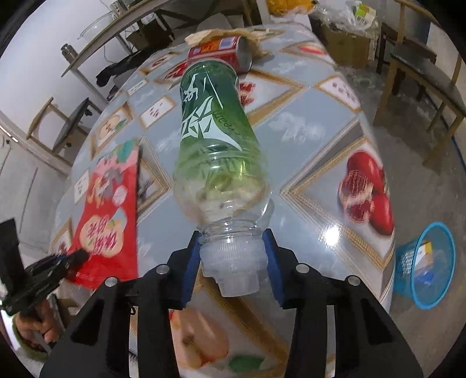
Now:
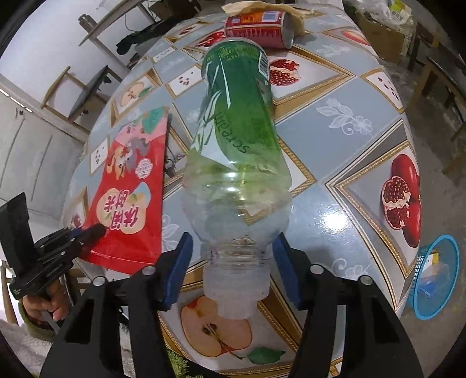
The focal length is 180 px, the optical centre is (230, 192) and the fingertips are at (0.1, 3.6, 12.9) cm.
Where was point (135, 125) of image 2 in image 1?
[111, 157]
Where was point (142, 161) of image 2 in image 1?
[117, 189]
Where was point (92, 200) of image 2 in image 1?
[76, 228]
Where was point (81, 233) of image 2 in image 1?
[66, 257]
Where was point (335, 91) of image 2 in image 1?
[289, 105]
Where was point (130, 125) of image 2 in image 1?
[107, 157]
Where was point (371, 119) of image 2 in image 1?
[324, 124]
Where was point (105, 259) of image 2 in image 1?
[89, 281]
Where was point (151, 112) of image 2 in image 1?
[125, 144]
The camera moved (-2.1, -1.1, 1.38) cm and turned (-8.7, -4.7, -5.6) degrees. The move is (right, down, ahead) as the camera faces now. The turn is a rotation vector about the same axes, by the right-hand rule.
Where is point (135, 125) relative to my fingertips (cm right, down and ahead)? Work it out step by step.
In image 1: (111, 157)
Lens distortion: too large to triangulate
Estimated depth ≈ 21.6 cm
Right of the camera ≈ -13.6 cm
Down from the camera ≈ -9.6 cm
From the fingertips = (right, down, depth) − fingertips = (-13.6, -9.6, 21.6) − (0.1, 3.6, 12.9) = (-13.7, -13.2, 8.7) cm
Would closing now pinch that exact spot? no
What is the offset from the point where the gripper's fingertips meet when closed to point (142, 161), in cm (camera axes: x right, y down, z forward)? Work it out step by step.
In image 1: (117, 189)
Lens distortion: too large to triangulate
Estimated depth ≈ 19.7 cm
Right of the camera ≈ -10.7 cm
Down from the camera ≈ -3.8 cm
From the fingertips = (right, down, depth) − fingertips = (-10.7, -3.8, 19.7) − (0.1, 3.6, 12.9) = (-10.8, -7.4, 6.8) cm
Would closing now pinch that exact spot? no
